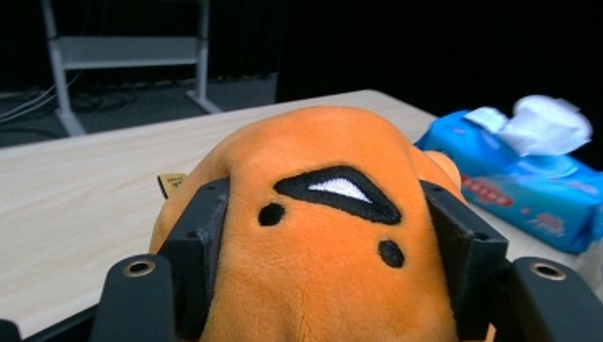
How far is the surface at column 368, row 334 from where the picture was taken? Approximately 64 mm.
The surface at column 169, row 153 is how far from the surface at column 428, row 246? Approximately 369 mm.
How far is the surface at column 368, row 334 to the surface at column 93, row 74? Approximately 2448 mm.
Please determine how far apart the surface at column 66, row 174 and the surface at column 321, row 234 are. Approximately 348 mm.
